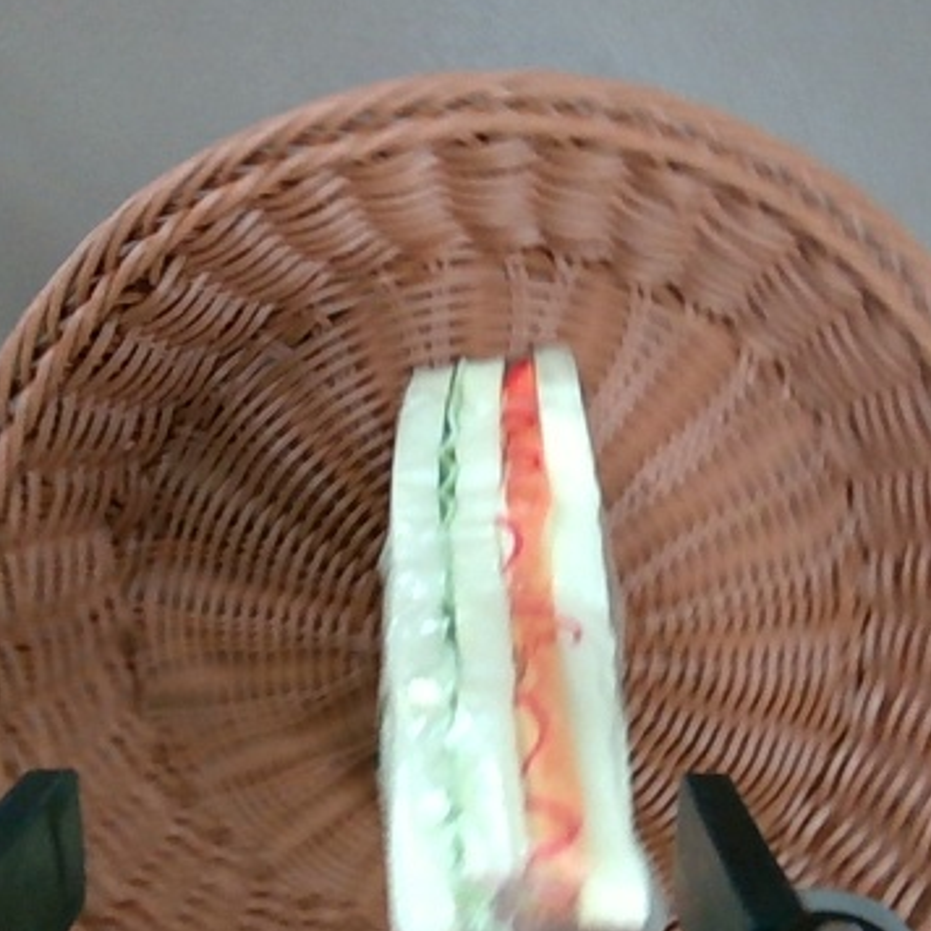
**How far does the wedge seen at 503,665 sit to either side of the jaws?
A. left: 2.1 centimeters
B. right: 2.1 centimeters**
B

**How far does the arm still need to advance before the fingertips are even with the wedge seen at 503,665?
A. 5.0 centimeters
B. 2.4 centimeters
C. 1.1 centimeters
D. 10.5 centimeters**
A

